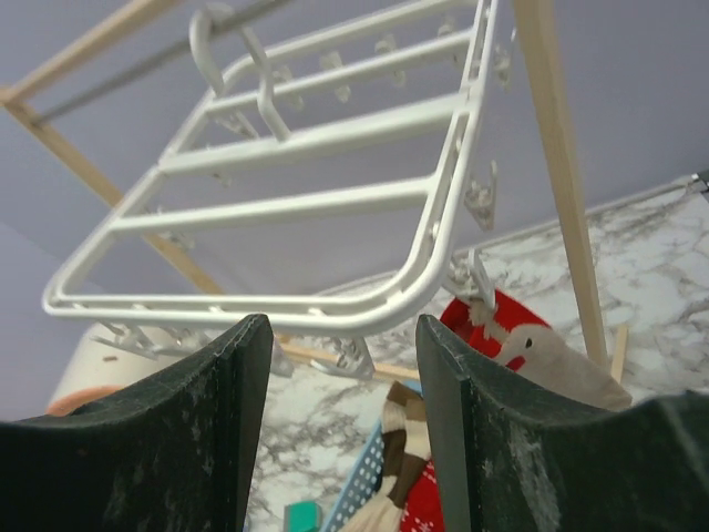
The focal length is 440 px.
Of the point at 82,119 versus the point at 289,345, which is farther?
the point at 289,345

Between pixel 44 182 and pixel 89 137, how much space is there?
16.2 centimetres

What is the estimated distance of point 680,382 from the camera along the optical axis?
52.1cm

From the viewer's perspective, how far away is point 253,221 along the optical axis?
1.013ft

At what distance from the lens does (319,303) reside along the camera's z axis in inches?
8.18

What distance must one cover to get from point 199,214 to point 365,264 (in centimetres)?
56.9

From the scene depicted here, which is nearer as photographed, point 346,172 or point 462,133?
point 462,133

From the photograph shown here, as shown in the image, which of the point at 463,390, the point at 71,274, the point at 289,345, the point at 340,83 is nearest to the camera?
the point at 463,390

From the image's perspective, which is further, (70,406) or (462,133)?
(70,406)

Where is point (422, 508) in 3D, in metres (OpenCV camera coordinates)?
(0.077, 0.283, 0.510)

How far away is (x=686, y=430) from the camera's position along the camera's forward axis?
3.1 cm

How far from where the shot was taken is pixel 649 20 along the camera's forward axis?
0.55 metres

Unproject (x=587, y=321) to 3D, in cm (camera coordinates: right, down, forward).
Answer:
(19.5, 4.5, 36.5)

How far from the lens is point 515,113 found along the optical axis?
64.7 cm

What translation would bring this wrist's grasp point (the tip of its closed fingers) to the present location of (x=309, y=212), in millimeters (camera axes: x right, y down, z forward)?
(-25, -56, 132)

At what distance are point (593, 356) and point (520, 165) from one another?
40.1cm

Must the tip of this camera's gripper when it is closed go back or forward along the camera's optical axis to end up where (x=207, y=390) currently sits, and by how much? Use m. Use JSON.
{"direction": "back", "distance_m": 0.061}

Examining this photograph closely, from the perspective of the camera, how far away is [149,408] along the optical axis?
70mm

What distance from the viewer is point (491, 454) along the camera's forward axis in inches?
2.59

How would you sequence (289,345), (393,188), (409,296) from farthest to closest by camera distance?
(289,345) > (393,188) > (409,296)

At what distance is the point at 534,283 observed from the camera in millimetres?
712

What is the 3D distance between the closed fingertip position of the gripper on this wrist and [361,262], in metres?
0.74

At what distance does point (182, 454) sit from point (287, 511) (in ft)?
2.10

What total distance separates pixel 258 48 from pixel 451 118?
16.3cm

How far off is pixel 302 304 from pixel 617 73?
0.62 metres

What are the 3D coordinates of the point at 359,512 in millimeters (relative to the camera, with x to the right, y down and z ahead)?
(2, 304, 538)

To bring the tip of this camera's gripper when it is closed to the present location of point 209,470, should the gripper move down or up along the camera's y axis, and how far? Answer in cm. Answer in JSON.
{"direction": "down", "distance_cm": 2.2}
